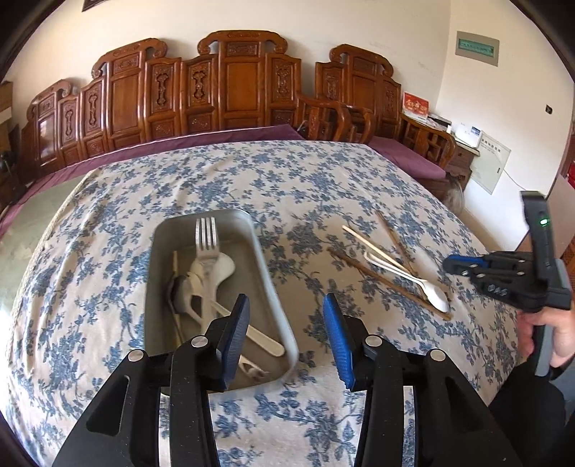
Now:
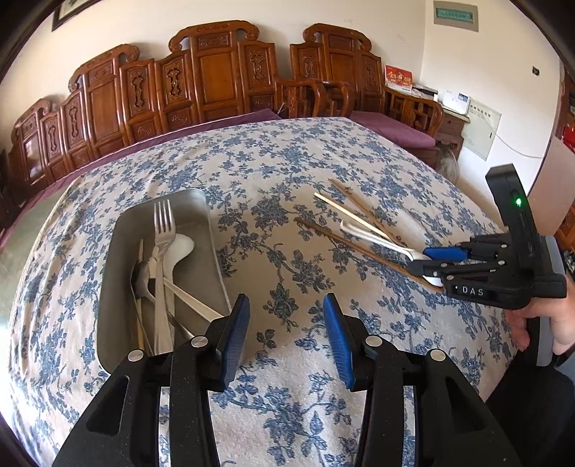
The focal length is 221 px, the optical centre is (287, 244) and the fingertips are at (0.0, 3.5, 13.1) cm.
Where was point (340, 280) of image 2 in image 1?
[369, 310]
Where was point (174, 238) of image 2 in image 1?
[218, 257]
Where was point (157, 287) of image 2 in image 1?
[204, 308]
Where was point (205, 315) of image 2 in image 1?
[260, 343]
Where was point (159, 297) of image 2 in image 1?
[207, 319]
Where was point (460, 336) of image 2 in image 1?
[462, 361]
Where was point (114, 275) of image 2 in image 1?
[155, 288]
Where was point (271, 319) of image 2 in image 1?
[311, 341]
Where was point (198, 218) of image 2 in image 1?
[237, 238]
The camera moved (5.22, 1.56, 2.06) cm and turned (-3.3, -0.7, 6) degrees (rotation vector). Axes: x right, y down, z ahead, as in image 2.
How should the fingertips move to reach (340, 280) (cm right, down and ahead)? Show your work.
Same point in image 1: (369, 310)
Lens distortion: too large to triangulate
Estimated depth ~ 22.7 cm
Right of the camera ~ 5.7 cm
Down from the camera ~ 3.8 cm
From the fingertips = (right, down, depth) - fingertips = (5.7, 3.8, 22.7) - (0.0, 3.5, 13.1) = (5.7, 0.3, 9.6) cm
Would the fingertips close on that exact spot? no
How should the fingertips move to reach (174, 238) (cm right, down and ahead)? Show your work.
Same point in image 1: (218, 257)
Lens distortion: too large to triangulate
Estimated depth ~ 22.5 cm
Right of the camera ~ -12.6 cm
Down from the camera ~ -0.7 cm
From the fingertips = (right, down, depth) - fingertips = (-12.6, -0.7, 22.5) - (0.0, 3.5, 13.1) = (-12.6, -4.2, 9.4) cm
Would the fingertips close on that exact spot? no
